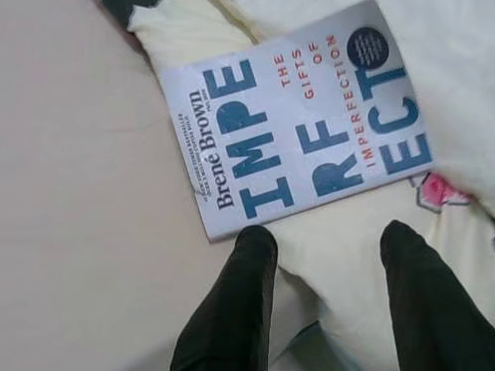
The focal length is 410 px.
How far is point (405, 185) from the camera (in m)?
0.33
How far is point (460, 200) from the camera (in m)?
0.34
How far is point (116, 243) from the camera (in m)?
0.33
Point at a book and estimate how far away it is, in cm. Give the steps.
Location: (299, 122)
Endpoints: (183, 156), (410, 81)
Size in pixels = sqrt((410 - 183)^2 + (156 - 81)^2) = 239 px
Actual size ≈ 18.9 cm
Depth = focal length * actual size / size in pixels = 410 * 18.9 / 239 = 32.4 cm
